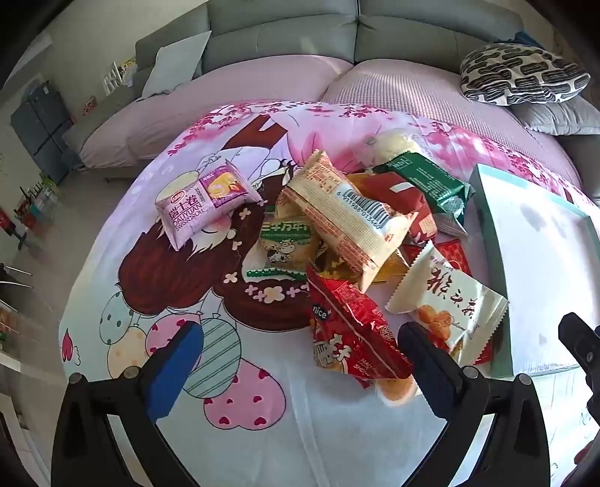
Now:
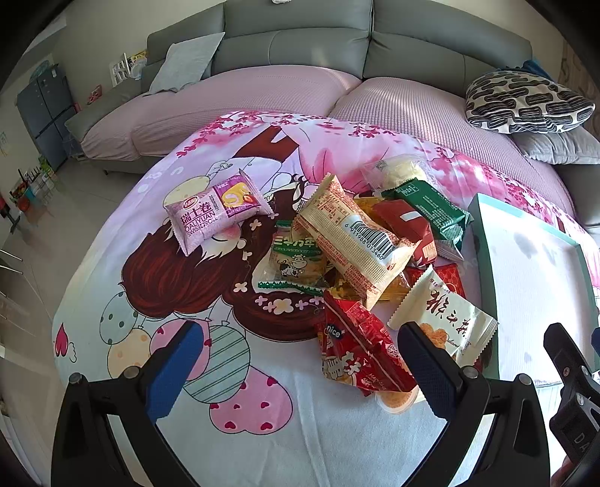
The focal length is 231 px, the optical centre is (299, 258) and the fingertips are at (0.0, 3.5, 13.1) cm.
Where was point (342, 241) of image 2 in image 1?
[334, 210]
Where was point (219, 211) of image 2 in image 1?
[205, 202]
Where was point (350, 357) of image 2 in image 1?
[339, 341]
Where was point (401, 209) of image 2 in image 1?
[392, 181]
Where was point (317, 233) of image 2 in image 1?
[306, 203]
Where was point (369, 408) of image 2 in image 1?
[368, 401]
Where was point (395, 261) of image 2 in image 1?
[393, 232]
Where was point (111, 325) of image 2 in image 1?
[110, 325]
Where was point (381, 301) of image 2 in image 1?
[378, 282]
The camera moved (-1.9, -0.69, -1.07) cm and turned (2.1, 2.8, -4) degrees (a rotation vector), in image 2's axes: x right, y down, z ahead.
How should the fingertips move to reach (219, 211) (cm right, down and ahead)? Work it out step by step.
Same point in image 1: (205, 202)
Lens distortion: too large to triangulate
Depth by eye: about 22.0 cm
Right of the camera: about -8.1 cm
Down from the camera: about -4.7 cm
Offset = (right, down, depth) - fingertips = (-8.1, -4.7, 22.0) - (0.0, 3.5, 13.1) = (-8.1, -8.2, 8.9) cm
Between the fingers? no
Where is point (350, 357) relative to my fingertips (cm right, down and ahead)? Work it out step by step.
Same point in image 1: (339, 341)
Lens distortion: too large to triangulate
Depth by eye: about 12.2 cm
Right of the camera: about 3.0 cm
Down from the camera: about 5.8 cm
Offset = (right, down, depth) - fingertips = (3.0, 5.8, 12.2) - (0.0, 3.5, 13.1) = (3.0, 2.3, -0.9) cm
Between the fingers? no
